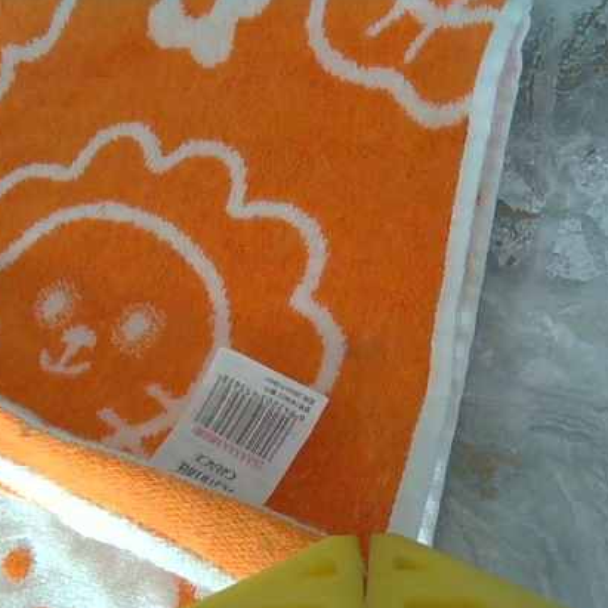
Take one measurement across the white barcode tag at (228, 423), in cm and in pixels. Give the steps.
Real span ≈ 3.7 cm
Opposite edges: (191, 401), (290, 461)
Span in pixels = √((290 − 191)² + (461 − 401)²) = 116 px
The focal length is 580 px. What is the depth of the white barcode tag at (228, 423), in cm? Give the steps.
Depth = focal length × real span / span in pixels = 580 × 3.7 / 116 = 18.5 cm
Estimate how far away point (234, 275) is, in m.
0.189
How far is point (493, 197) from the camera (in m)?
0.184
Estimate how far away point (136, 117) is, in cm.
20.9
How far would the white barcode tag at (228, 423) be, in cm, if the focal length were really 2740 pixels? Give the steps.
Depth = focal length × real span / span in pixels = 2740 × 3.7 / 116 = 87.4 cm
